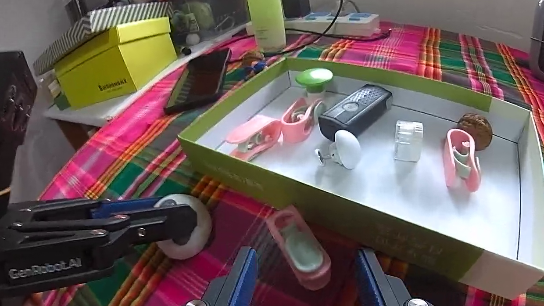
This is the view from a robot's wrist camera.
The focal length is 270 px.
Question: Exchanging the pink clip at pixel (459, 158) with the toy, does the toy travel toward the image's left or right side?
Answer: right

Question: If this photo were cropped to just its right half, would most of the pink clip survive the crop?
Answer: yes

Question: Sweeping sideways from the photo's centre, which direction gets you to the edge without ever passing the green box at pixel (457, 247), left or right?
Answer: left

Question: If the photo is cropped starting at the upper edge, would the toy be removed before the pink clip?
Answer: no

